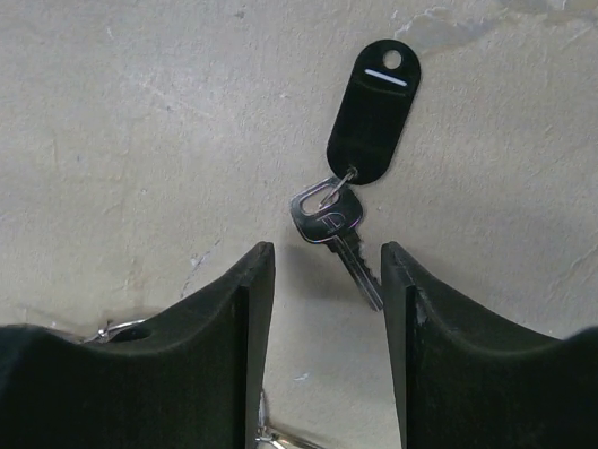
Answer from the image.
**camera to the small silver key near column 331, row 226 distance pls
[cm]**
approximately 16.0 cm

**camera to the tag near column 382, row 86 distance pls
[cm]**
approximately 14.7 cm

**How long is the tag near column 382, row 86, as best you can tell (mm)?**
approximately 49 mm

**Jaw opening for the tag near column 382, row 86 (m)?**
approximately 0.022 m

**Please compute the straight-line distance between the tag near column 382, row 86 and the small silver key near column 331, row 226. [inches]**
approximately 2.0 in

